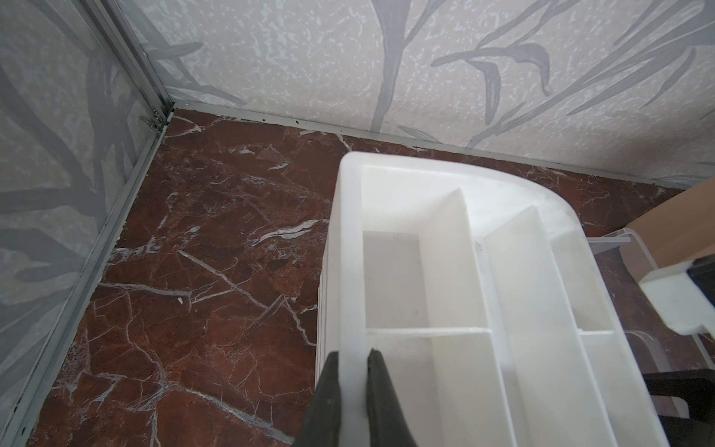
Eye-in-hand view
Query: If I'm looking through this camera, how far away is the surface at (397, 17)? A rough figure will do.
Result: Approximately 34 centimetres
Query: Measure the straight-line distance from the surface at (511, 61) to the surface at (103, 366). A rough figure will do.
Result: Approximately 65 centimetres
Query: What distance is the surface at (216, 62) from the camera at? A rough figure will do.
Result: Approximately 39 centimetres
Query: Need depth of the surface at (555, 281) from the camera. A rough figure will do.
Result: Approximately 15 centimetres
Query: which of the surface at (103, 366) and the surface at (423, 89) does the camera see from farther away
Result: The surface at (423, 89)
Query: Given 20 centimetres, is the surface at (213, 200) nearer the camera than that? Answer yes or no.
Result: No
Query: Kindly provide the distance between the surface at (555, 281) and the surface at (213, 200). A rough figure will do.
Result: Approximately 40 centimetres
